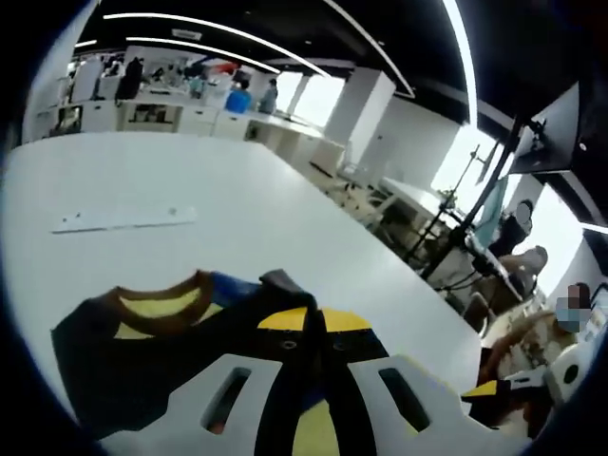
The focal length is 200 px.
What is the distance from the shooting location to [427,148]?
11.607 ft

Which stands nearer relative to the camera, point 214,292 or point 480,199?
point 214,292

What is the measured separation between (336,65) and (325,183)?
124.93 inches

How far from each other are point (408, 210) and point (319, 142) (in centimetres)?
162.5

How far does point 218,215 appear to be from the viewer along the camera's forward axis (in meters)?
0.345

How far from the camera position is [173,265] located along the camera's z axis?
8.47 inches

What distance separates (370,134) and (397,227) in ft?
8.371

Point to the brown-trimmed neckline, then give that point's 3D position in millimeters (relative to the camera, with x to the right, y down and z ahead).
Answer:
(157, 296), at (-175, 81, 166)

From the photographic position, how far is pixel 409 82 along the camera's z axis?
2.992 metres

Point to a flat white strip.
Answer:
(124,219)

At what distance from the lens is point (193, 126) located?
1598 mm

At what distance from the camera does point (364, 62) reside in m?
3.071

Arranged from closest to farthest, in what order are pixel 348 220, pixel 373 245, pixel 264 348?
pixel 264 348 → pixel 373 245 → pixel 348 220

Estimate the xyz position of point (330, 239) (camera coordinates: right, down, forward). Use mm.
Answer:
(38, 33, 440)

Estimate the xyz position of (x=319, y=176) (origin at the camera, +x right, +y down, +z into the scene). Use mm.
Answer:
(116, -826, 3385)

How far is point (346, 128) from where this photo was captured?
3655mm

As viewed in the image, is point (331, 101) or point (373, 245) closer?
point (373, 245)

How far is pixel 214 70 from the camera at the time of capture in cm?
389.1

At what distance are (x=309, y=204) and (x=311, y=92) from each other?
5.613 meters
